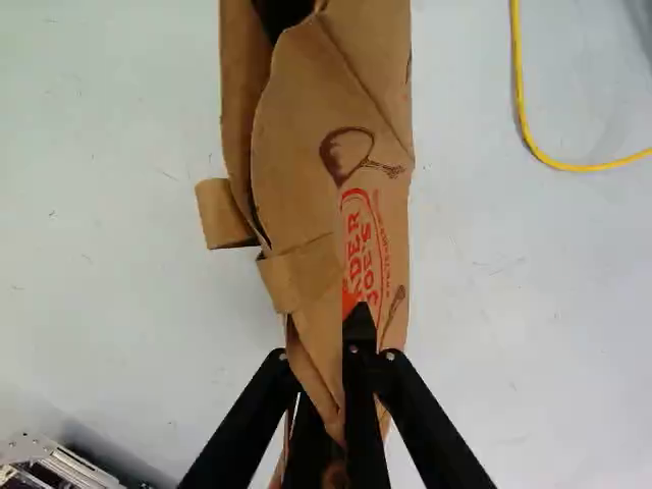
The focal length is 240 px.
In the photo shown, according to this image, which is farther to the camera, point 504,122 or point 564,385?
point 564,385

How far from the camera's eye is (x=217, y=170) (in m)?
0.364

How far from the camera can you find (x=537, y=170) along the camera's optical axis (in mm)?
397

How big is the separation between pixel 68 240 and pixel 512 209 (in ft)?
2.341

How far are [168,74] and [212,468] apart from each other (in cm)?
46.1

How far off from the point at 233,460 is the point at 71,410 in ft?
1.931

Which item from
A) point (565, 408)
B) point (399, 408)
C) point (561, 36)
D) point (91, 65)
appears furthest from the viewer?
point (565, 408)

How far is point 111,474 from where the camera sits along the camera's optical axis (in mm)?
450

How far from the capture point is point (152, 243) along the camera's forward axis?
37.5 cm

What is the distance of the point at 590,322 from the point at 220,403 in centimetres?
71.0

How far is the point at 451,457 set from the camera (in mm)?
82

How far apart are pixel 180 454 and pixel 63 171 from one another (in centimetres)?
52.5

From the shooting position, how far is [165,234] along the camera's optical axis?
374mm

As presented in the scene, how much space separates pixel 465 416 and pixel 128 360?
2.040 ft

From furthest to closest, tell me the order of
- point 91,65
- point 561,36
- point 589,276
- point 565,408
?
point 565,408 > point 589,276 > point 561,36 > point 91,65

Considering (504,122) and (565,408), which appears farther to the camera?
(565,408)

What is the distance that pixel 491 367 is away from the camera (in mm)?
455

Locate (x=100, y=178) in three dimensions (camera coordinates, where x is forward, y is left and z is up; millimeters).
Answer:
(353, 350, 114)

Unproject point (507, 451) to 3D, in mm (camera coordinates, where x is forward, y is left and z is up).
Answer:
(492, -358, -408)

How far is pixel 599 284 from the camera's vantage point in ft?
1.449

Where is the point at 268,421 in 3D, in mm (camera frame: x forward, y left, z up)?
(107, 30, -73)

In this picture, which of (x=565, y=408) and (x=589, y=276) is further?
(x=565, y=408)

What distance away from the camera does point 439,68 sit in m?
0.361
